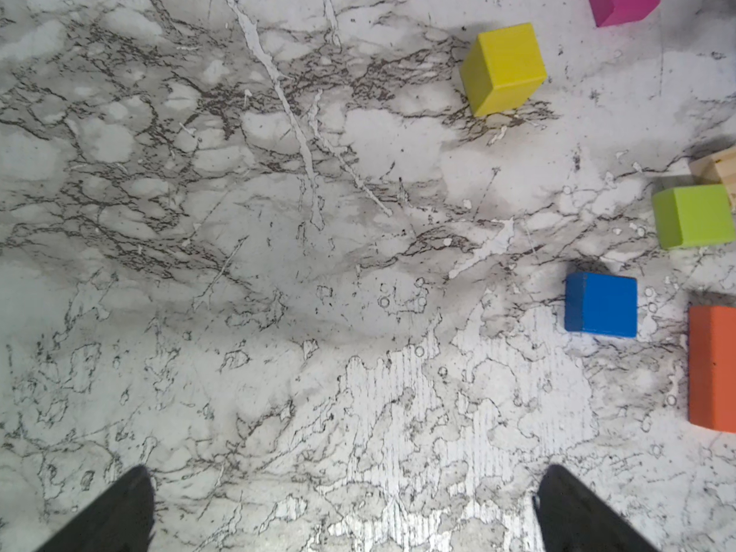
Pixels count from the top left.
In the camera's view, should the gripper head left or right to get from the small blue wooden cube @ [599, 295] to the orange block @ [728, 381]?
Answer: Right
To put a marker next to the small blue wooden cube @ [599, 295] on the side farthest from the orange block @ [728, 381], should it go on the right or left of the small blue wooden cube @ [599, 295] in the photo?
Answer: Left
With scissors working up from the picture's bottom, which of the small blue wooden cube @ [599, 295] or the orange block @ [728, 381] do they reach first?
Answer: The orange block
